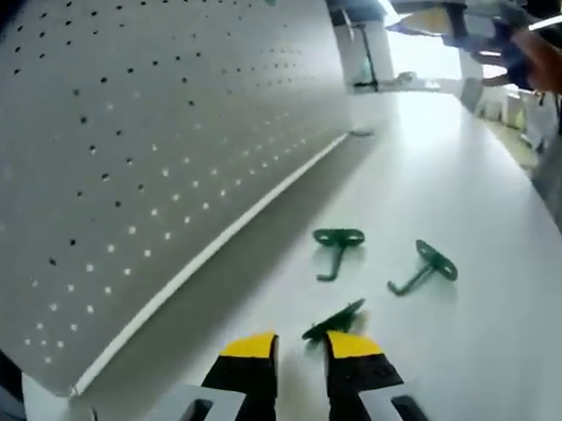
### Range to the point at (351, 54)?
3.949 metres, roughly.

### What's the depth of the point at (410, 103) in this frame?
About 0.848 metres from the camera.

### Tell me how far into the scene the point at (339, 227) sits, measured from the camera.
Estimated at 0.218 metres.

